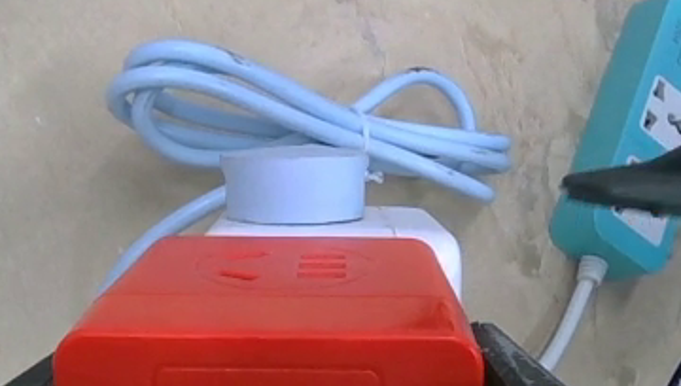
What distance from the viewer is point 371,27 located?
0.376 metres

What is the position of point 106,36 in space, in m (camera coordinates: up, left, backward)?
(0.061, 0.092, -0.320)

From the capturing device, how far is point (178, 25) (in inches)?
13.14

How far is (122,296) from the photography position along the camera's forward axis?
4.68 inches

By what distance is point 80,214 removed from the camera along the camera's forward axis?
0.302 meters

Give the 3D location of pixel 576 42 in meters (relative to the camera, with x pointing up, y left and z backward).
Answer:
(0.080, -0.125, -0.432)

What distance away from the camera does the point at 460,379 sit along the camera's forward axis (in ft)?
0.350

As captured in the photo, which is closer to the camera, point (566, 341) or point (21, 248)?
point (21, 248)

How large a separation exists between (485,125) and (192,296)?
0.293m

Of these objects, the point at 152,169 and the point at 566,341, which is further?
the point at 566,341

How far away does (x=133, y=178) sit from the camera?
1.029 feet

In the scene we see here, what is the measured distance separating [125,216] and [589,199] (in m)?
0.199

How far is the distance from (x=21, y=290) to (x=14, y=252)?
0.54 inches

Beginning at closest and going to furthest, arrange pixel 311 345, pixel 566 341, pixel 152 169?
pixel 311 345
pixel 152 169
pixel 566 341

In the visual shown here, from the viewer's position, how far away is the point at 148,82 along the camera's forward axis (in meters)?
0.260

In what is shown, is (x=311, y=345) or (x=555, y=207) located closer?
(x=311, y=345)

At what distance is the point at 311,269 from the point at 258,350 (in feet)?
0.107

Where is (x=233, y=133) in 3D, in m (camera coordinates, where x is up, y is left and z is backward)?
(0.022, 0.039, -0.295)

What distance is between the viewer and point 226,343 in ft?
0.342

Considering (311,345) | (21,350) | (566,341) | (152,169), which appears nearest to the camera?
(311,345)

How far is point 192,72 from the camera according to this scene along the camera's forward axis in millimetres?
258

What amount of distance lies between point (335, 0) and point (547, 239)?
0.154 m

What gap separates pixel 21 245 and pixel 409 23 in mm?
201
